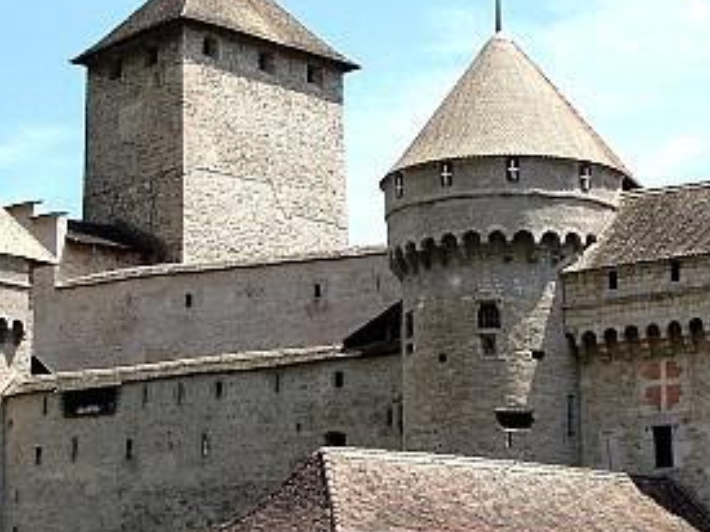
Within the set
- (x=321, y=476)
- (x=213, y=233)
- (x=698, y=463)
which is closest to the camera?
(x=321, y=476)

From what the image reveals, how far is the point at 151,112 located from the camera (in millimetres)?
56548

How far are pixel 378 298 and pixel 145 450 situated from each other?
6704 millimetres

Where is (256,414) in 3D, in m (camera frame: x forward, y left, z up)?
(40.43, 2.13, -3.24)

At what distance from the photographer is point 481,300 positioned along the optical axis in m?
36.1

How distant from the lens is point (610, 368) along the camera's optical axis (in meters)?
35.5

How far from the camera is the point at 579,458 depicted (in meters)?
35.6

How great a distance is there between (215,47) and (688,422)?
1040 inches

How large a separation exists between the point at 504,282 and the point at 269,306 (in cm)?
1143

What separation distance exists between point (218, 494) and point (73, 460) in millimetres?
4704

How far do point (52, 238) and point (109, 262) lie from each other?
9.24ft

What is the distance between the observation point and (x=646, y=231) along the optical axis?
36.2 meters

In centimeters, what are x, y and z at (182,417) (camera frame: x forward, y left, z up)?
(4157, 386, -338)

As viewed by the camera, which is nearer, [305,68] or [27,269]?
[27,269]

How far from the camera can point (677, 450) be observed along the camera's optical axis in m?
34.3

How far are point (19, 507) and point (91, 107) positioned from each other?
17.9m

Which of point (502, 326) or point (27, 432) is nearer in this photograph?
point (502, 326)

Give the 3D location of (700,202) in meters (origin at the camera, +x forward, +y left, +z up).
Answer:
(36.10, -6.80, 1.25)

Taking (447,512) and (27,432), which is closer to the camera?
(447,512)

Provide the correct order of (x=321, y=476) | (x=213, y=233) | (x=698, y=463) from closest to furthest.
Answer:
(x=321, y=476), (x=698, y=463), (x=213, y=233)

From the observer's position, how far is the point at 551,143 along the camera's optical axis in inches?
1454

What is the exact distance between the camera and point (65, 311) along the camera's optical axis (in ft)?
163

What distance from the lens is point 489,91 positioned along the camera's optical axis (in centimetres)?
3823
